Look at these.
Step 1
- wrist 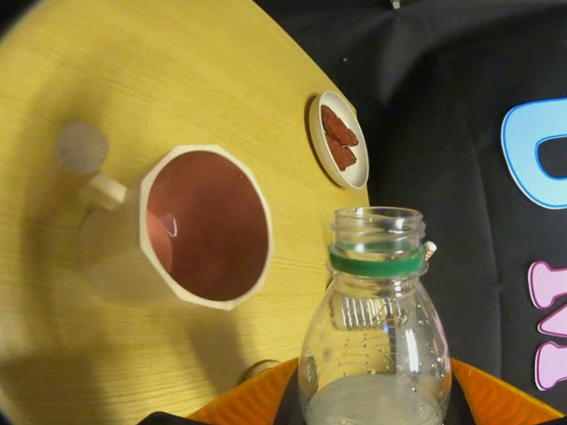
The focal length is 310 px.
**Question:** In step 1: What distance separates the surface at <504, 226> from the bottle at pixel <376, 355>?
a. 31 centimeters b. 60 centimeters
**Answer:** b

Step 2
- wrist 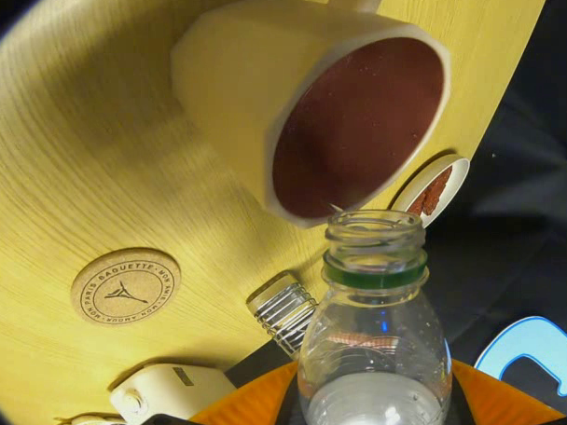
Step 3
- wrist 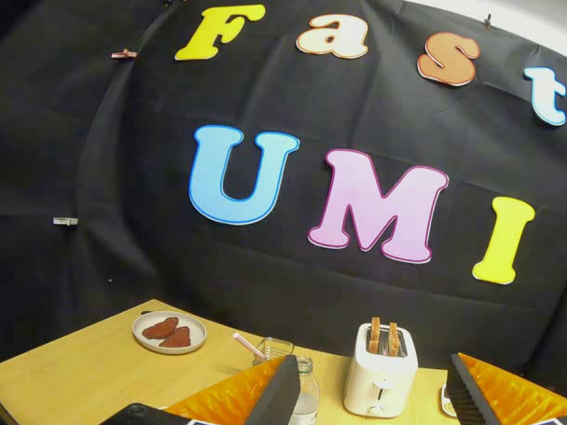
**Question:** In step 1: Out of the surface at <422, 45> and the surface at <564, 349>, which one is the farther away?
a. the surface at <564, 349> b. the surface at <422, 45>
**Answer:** b

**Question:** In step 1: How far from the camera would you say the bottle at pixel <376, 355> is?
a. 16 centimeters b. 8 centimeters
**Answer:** b

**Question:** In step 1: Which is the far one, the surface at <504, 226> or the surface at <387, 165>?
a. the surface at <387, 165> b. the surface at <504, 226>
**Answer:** a

